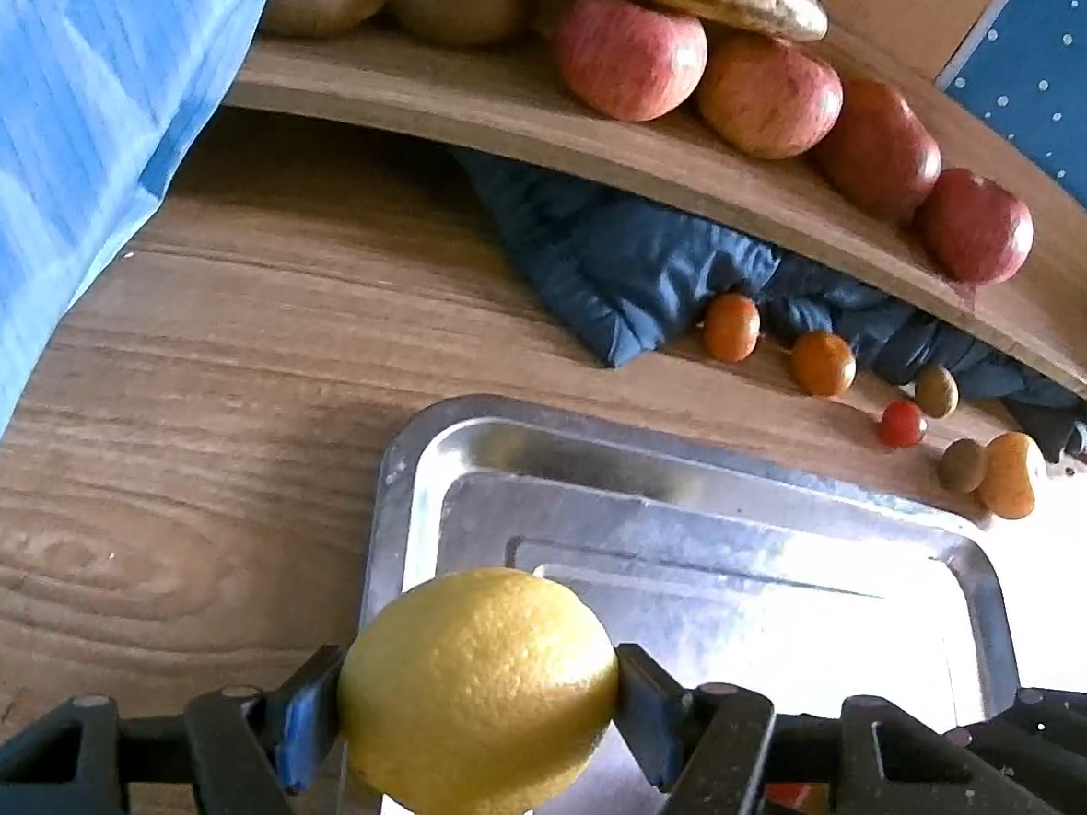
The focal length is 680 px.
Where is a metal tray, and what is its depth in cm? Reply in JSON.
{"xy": [812, 593], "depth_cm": 23.2}
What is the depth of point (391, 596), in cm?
16.5
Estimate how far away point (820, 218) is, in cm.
25.5
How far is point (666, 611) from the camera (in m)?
0.211
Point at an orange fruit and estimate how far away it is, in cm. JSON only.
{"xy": [730, 322], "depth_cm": 26.6}
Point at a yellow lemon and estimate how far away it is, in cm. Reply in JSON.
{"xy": [480, 684], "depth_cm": 11.0}
